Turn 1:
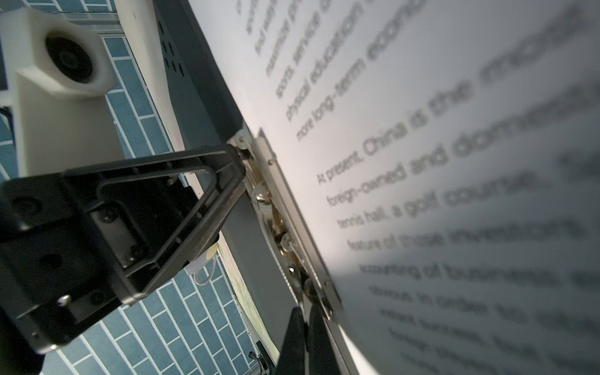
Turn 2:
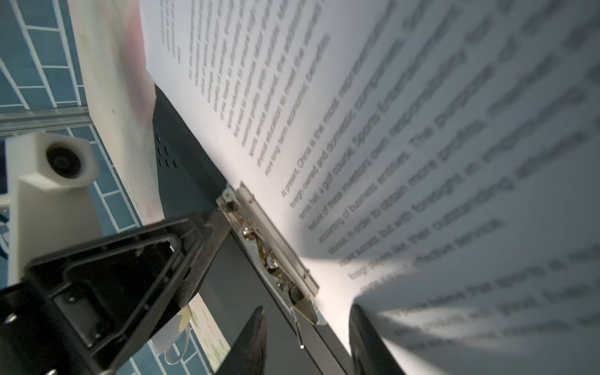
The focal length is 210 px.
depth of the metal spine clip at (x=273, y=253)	12.2 centimeters
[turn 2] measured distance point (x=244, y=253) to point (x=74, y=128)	65.6 centimeters
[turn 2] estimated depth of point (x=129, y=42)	17.5 centimeters
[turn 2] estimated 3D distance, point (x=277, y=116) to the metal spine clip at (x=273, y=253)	7.2 centimeters
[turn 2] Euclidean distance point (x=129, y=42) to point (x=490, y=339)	27.9 centimeters
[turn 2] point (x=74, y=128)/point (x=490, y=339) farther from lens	point (x=74, y=128)
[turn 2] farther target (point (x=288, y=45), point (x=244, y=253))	point (x=244, y=253)
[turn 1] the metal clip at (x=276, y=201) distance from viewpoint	8.8 centimeters
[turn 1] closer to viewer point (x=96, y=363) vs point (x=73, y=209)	point (x=73, y=209)
